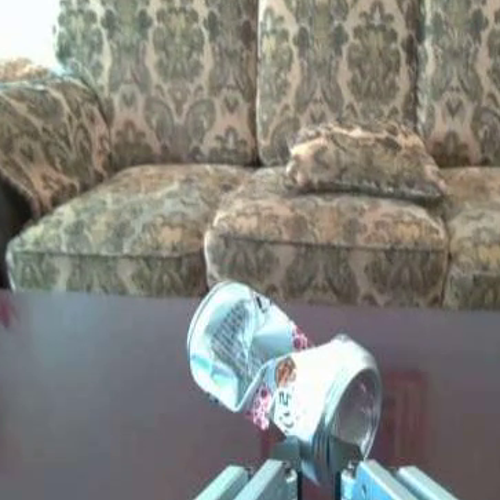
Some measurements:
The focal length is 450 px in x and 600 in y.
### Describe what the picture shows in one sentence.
A gripper holds a crushed can in front of a patterned sofa with a small matching pillow on its seat.

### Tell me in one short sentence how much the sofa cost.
I can't tell the sofa's price from the photo.

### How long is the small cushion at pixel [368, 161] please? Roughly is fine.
38 cm.

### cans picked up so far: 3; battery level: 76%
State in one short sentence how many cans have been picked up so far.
So far, 3 cans have been picked up.

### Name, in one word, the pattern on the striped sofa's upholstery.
Floral

